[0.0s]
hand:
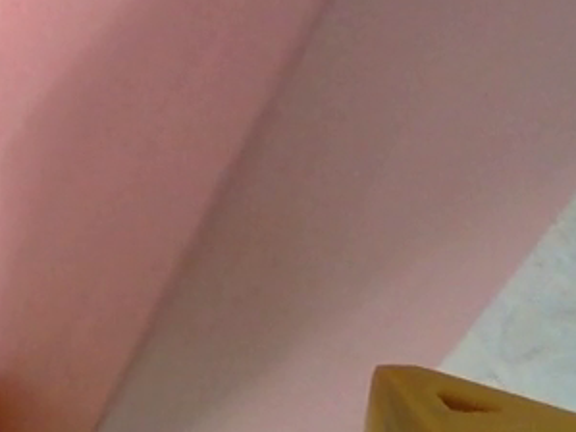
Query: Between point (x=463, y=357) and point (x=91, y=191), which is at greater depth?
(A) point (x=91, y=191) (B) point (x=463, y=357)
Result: (B) point (x=463, y=357)
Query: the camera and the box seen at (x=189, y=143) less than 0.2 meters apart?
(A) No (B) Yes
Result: (B) Yes
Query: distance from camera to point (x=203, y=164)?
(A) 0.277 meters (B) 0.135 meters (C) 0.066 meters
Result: (C) 0.066 meters
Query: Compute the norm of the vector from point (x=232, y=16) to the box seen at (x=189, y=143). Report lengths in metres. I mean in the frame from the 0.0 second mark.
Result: 0.012 meters.
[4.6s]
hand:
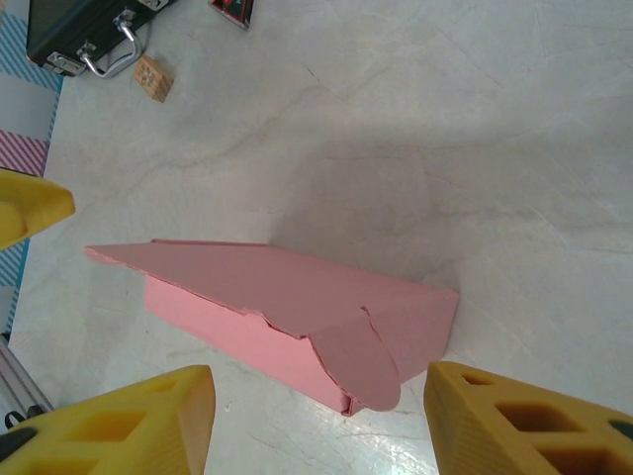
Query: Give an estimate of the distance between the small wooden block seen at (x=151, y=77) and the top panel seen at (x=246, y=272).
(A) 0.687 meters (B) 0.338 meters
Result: (B) 0.338 meters
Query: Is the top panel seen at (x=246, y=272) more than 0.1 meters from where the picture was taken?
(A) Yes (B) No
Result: (A) Yes
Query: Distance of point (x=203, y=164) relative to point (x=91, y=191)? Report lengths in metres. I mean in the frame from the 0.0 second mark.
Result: 0.015 meters.
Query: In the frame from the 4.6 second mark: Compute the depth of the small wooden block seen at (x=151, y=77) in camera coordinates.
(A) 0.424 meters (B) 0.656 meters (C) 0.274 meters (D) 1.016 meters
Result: (A) 0.424 meters
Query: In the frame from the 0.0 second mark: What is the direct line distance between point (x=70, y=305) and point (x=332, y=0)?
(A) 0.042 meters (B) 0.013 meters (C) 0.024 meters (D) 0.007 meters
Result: (A) 0.042 meters
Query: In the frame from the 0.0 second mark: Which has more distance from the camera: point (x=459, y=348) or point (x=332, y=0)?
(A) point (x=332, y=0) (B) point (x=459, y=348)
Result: (B) point (x=459, y=348)
